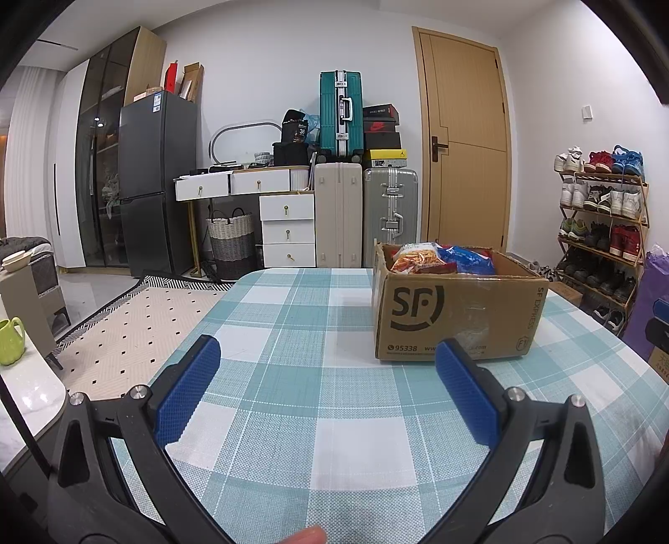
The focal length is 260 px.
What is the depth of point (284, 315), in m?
0.389
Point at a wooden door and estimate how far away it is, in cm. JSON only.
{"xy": [464, 138], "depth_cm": 185.5}
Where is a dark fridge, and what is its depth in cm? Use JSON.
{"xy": [155, 180], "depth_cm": 150.9}
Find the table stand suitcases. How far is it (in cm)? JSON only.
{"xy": [364, 213], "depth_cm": 160.5}
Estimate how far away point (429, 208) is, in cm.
205.8
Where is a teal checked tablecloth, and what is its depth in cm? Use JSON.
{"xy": [314, 402], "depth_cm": 22.2}
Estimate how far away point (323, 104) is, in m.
1.433
